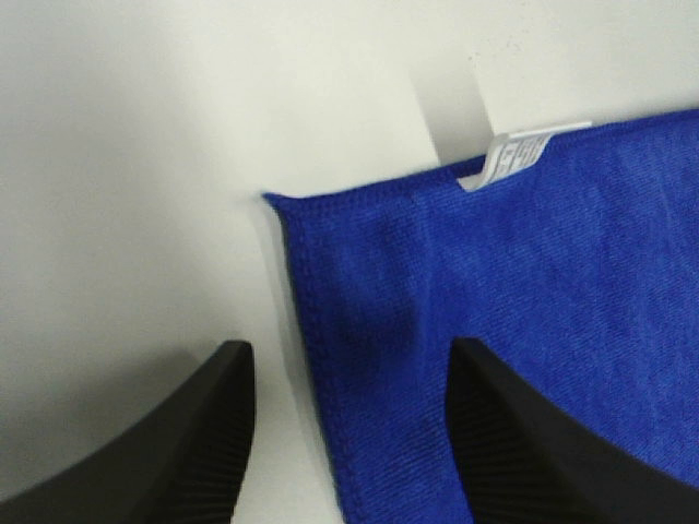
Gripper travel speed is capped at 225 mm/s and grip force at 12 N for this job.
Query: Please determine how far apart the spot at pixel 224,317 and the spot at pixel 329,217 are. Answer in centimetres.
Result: Straight-line distance, the spot at pixel 224,317 to the spot at pixel 329,217: 3.6 centimeters.
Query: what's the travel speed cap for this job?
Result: The travel speed is capped at 225 mm/s.
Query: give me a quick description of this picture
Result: A blue cloth with a small white tag lies on a pale surface, with two dark gripper fingers at the bottom of the view.
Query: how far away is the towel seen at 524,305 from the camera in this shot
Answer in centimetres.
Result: Looking through the camera, the towel seen at 524,305 is about 16.7 centimeters away.
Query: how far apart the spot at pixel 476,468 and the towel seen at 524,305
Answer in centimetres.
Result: The real-world distance between the spot at pixel 476,468 and the towel seen at 524,305 is approximately 7.7 centimeters.
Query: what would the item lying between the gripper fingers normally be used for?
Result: Wiping or drying things
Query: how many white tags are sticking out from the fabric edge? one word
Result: One
